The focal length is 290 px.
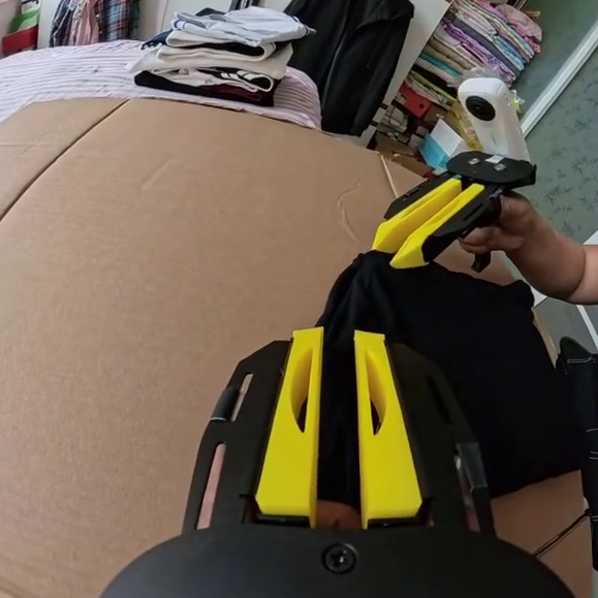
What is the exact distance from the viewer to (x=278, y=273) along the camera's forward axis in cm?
32.9

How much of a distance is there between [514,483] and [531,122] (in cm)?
248.5

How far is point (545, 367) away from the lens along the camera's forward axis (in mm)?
299

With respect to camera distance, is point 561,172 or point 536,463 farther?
point 561,172

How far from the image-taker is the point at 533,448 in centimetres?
23.0

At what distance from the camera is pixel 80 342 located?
0.218 meters

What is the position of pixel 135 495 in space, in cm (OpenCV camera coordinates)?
(-12.5, 13.8, 16.4)

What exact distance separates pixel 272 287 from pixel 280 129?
431 mm

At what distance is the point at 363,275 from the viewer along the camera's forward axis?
31.8 cm

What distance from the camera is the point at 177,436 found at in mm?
200

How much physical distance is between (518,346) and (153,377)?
41.7 centimetres

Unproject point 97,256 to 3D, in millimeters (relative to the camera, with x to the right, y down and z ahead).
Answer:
(-218, -50, 275)

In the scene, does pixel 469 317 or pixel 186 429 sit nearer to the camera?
pixel 186 429

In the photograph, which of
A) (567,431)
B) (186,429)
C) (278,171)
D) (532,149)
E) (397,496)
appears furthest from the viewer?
(532,149)

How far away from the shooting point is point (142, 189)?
35.3cm

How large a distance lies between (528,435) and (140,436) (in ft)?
1.279

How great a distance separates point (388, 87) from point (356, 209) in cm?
182.0

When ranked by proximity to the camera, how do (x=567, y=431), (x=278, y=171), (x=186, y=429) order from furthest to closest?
1. (x=278, y=171)
2. (x=567, y=431)
3. (x=186, y=429)

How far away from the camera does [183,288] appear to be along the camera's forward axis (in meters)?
0.282

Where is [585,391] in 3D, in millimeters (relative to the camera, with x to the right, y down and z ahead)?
(602, 180, 399)

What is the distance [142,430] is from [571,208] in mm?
2141

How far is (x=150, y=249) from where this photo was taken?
0.299m

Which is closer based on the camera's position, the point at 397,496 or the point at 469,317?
the point at 397,496
